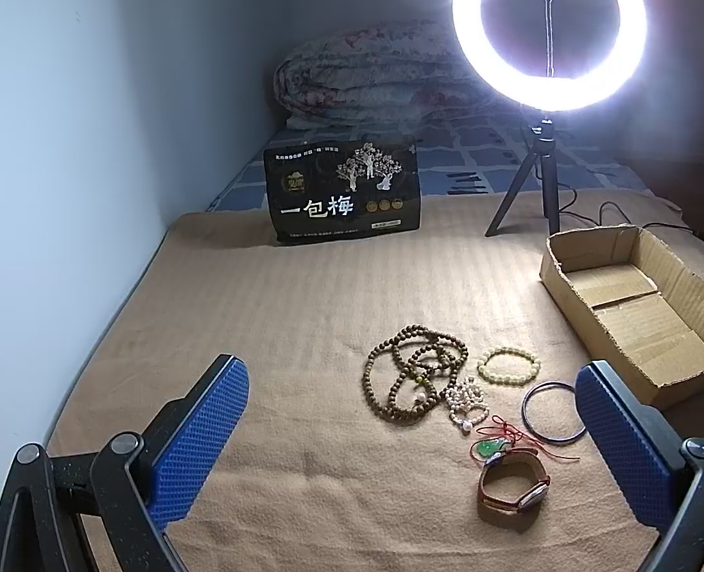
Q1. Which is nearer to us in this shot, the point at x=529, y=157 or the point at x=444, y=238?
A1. point at x=529, y=157

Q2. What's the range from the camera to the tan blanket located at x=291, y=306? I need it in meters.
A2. 0.507

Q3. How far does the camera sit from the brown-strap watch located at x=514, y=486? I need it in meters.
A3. 0.281

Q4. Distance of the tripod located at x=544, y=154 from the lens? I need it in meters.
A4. 0.479

